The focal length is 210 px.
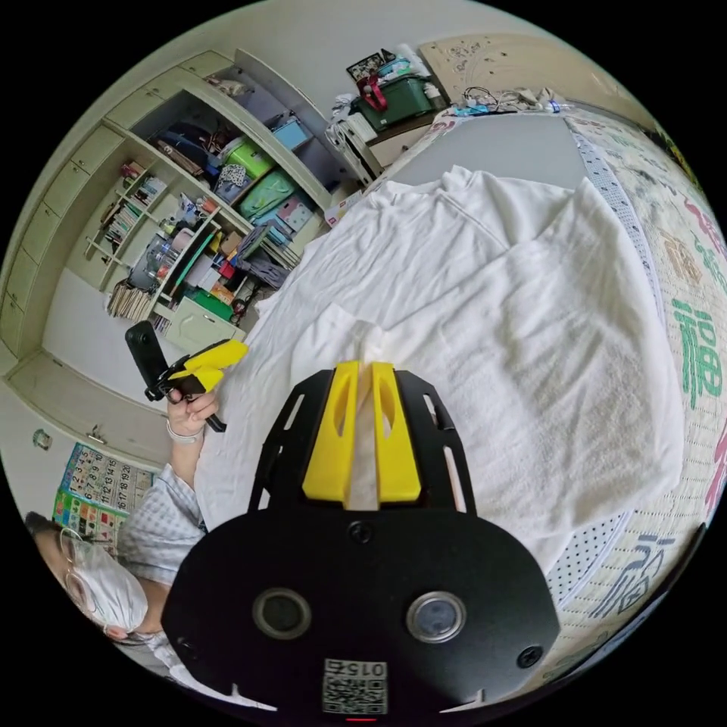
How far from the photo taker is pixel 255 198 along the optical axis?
5.377 ft

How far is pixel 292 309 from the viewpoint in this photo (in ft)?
1.37

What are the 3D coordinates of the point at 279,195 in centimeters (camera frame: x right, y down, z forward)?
(-92.8, -187.7, 172.8)

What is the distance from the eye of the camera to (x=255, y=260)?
1666 millimetres

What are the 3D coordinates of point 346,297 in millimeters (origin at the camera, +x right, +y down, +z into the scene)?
(-31, -119, 333)

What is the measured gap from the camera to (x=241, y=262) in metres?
1.51

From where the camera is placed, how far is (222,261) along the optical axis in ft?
6.35

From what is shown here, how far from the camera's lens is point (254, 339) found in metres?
0.46

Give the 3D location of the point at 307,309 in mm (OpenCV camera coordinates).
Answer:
(-111, -116, 386)

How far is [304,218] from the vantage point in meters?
2.08

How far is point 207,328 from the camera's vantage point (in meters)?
1.82

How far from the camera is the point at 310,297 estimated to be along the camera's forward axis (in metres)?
0.40
